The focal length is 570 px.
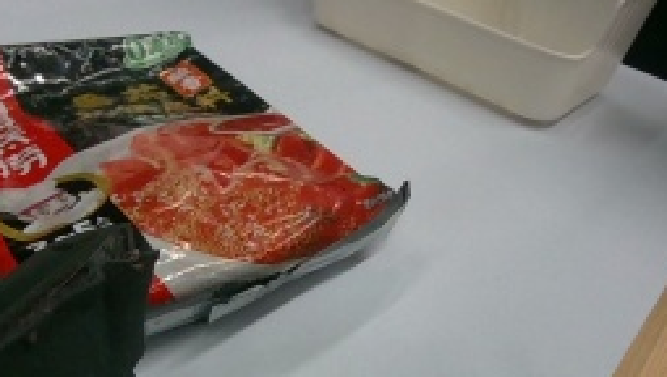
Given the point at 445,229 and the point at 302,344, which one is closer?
the point at 302,344

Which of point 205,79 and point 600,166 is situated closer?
point 205,79

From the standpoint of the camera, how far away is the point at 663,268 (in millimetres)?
270

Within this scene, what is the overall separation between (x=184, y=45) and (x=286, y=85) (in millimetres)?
69

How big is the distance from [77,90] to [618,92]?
1.307 feet

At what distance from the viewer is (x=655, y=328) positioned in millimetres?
257

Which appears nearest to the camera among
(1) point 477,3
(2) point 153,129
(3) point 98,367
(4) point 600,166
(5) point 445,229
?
(3) point 98,367

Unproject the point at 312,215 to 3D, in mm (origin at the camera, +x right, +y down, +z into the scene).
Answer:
(-7, 10, 202)

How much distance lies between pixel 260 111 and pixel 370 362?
0.139m

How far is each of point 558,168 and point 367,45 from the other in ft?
0.578

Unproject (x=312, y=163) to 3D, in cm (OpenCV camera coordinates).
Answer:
(-0.9, -1.0, 24.1)

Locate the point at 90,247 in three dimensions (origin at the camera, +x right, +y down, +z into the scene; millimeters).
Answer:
(-34, 8, 80)

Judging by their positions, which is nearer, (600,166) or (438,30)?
(600,166)

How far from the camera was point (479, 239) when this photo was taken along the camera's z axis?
0.871 feet

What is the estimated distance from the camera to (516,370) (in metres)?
0.202

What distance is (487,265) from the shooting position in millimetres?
250

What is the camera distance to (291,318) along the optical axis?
20.8 centimetres

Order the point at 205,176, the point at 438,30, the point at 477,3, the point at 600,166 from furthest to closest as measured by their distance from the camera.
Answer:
the point at 477,3, the point at 438,30, the point at 600,166, the point at 205,176

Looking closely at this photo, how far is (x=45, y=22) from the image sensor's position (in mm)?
393

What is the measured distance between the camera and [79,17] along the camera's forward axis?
411mm

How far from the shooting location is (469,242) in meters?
0.263

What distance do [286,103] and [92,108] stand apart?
116mm
